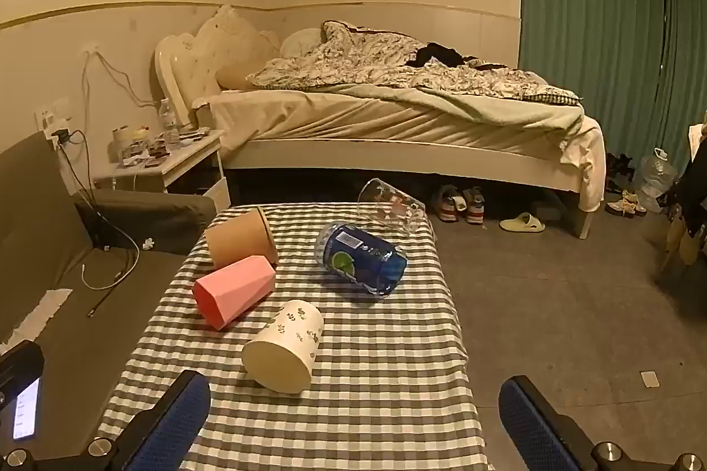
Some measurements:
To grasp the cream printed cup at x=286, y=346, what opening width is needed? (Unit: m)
roughly 0.063 m
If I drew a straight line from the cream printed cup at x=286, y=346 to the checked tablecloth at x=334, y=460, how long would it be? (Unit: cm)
roughly 11.3 cm
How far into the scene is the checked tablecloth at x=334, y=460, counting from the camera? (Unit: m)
roughly 0.278 m
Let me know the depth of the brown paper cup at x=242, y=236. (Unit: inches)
roughly 17.4 in
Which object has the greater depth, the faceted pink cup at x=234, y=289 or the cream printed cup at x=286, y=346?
the faceted pink cup
